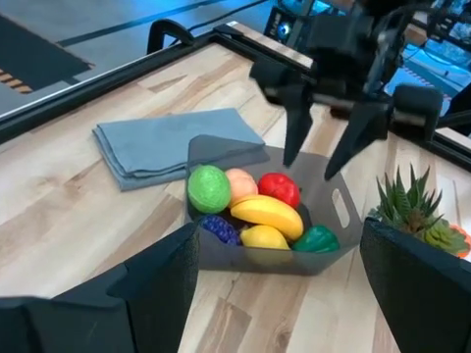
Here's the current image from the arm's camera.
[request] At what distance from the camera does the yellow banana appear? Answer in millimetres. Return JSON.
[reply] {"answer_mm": 358}
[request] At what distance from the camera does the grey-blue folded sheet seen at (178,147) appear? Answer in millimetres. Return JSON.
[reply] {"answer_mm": 454}
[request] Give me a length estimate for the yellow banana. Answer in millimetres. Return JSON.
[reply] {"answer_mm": 86}
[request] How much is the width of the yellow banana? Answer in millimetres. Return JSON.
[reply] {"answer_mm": 33}
